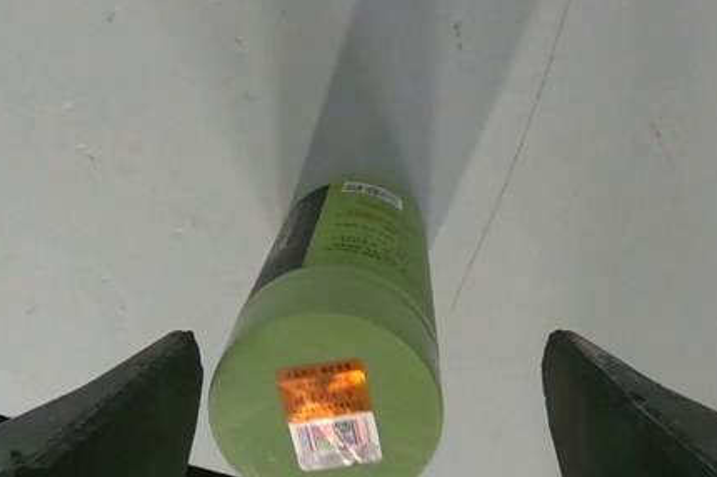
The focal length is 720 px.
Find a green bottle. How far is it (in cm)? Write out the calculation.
Position in the image: (325, 392)
Edges: (223, 356), (436, 337)
Apparent span = √((436 - 223)² + (356 - 337)²) = 214 px
Actual span ≈ 4.5 cm
Depth = focal length · actual span / apparent span = 720 · 4.5 / 214 = 15.1 cm
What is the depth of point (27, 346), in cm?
26.7
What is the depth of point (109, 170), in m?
0.242
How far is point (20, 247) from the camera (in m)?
0.253
